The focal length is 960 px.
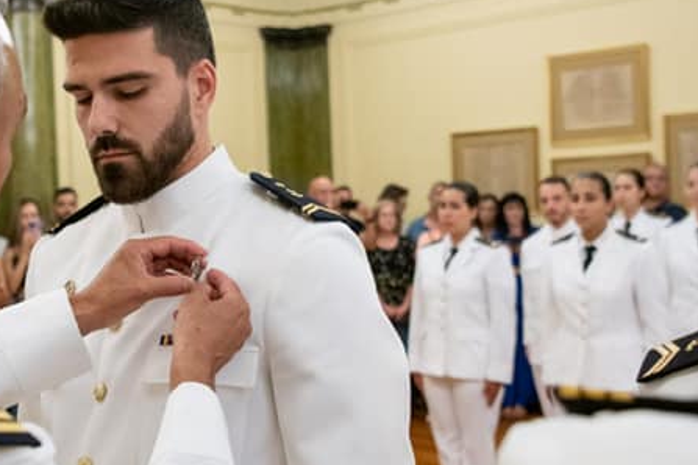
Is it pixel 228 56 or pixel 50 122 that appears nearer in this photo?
pixel 50 122

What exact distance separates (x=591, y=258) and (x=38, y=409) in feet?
14.1

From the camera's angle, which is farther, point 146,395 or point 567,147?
point 567,147

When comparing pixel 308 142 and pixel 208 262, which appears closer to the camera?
pixel 208 262

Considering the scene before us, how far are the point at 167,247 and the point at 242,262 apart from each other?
13 cm

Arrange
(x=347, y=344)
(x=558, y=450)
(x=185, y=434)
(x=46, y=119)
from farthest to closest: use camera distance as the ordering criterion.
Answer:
(x=46, y=119) → (x=347, y=344) → (x=185, y=434) → (x=558, y=450)

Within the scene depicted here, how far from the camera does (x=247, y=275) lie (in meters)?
1.56

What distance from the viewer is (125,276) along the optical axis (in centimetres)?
152

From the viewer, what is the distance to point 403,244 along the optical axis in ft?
23.6

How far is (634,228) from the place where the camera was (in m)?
6.60

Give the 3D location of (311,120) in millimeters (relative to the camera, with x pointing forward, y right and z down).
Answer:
(11011, -444, -1262)

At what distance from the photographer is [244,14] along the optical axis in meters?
10.6

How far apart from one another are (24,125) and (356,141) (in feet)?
13.6

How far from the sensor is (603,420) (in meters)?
0.65

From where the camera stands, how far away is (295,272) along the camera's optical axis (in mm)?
1546

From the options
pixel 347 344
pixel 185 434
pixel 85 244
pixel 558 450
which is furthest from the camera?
pixel 85 244

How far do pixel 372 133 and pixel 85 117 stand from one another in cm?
920

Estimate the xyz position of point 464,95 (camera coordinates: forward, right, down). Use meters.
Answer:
(10.11, 1.14, -1.38)

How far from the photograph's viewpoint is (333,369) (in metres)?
1.49

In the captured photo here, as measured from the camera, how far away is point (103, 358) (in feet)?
5.33

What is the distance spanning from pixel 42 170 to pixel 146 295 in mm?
7104

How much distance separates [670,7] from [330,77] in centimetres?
362

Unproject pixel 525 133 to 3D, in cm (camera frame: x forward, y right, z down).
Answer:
(972, 167, -95)
